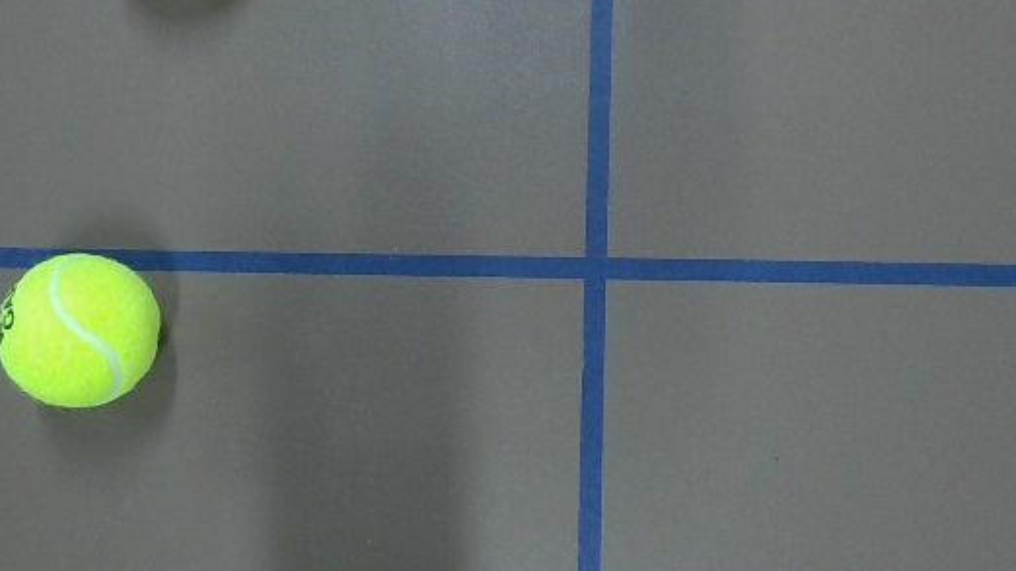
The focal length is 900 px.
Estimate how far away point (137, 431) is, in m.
0.43
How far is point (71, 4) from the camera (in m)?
0.45
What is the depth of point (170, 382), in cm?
42.9
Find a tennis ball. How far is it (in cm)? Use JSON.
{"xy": [76, 324], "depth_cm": 37.0}
